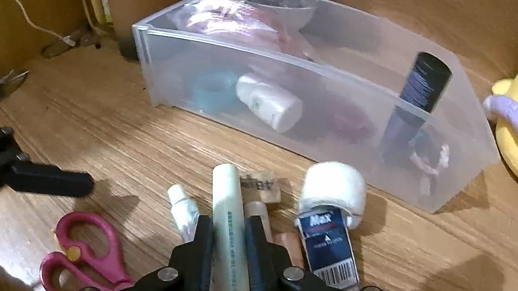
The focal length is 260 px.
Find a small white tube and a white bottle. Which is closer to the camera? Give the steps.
Small white tube: pixel (183, 212), depth ≈ 13.6 cm
White bottle: pixel (269, 102), depth ≈ 16.0 cm
Comparison: 13.6 < 16.0
Closer to the camera: small white tube
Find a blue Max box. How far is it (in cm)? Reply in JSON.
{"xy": [327, 247], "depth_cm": 12.5}
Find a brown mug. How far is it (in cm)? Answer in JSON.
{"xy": [143, 4], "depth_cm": 21.6}
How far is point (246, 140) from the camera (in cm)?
19.5
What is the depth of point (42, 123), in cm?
21.4
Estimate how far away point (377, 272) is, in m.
0.126
